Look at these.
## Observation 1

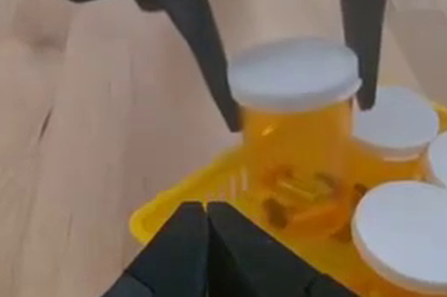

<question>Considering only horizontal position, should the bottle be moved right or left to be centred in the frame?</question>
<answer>left</answer>
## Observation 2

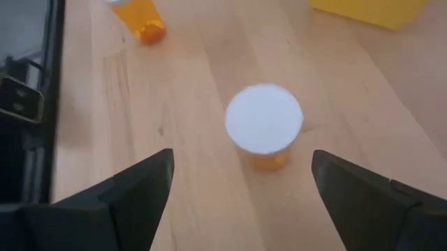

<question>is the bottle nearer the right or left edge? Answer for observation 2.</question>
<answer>left</answer>
